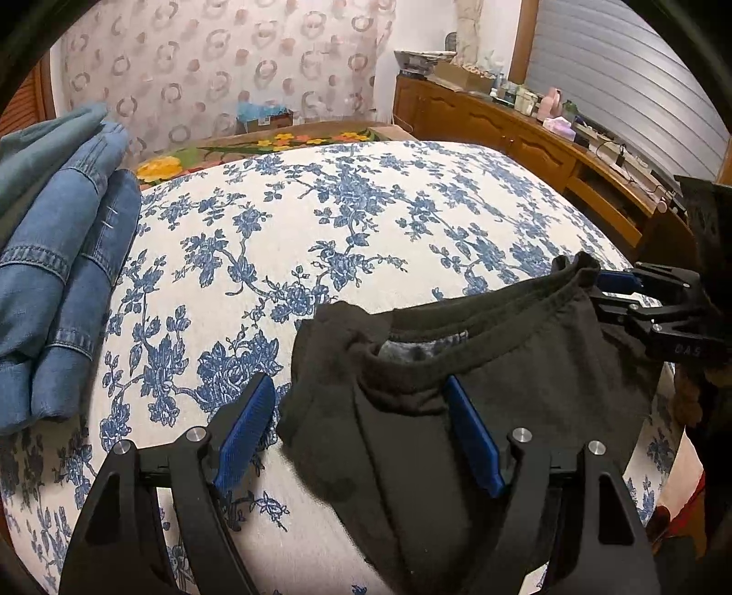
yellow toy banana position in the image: Yellow toy banana not found.
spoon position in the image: No spoon in this image.
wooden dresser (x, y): (526, 137)
